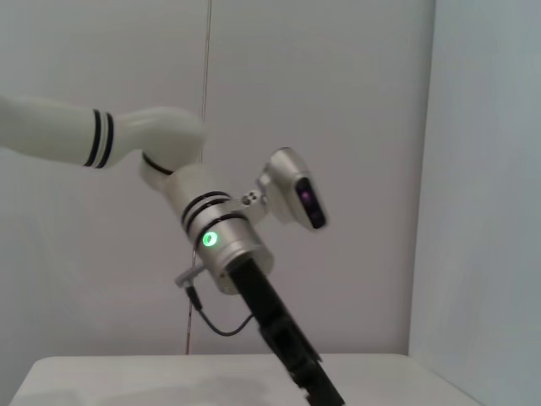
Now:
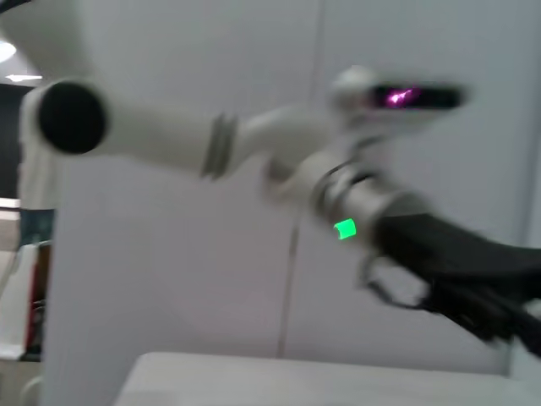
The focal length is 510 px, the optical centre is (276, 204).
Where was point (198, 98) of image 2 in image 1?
[86, 91]
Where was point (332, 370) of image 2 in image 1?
[236, 362]
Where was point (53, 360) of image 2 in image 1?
out of view
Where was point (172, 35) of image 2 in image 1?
[55, 26]
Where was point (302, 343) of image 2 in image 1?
[207, 338]
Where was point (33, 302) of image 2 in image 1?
out of view
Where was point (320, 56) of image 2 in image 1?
[214, 48]
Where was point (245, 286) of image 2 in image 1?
[146, 285]
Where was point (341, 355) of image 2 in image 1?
[247, 347]
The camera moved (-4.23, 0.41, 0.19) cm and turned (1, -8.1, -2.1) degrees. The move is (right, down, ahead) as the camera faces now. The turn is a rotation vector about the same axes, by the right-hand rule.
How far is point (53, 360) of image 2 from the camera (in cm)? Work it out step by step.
Match in image 1: out of view, so can't triangulate
Depth by eye ≈ 78.2 cm
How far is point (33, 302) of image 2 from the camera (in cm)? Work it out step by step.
Match in image 1: out of view, so can't triangulate
Depth by eye ≈ 171.0 cm
